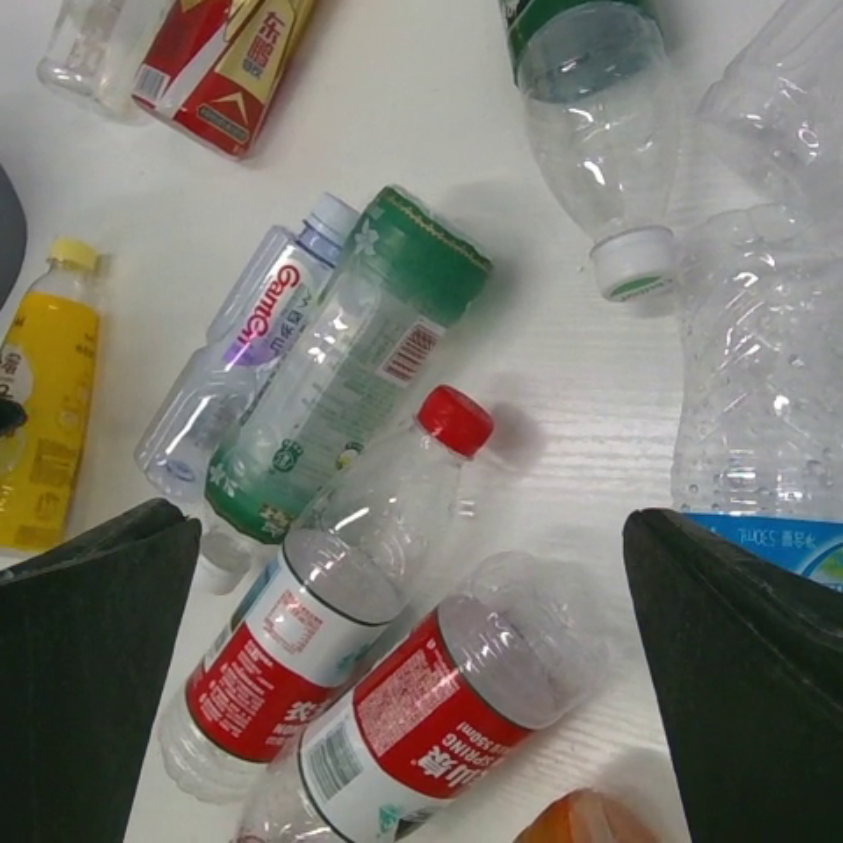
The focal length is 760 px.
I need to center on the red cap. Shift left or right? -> The red cap? right.
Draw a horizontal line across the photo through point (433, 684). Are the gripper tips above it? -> Yes.
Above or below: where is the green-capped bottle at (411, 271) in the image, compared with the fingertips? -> In the image, the green-capped bottle at (411, 271) is above the fingertips.
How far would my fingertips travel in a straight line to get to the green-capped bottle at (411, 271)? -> Something like 19.4 cm.
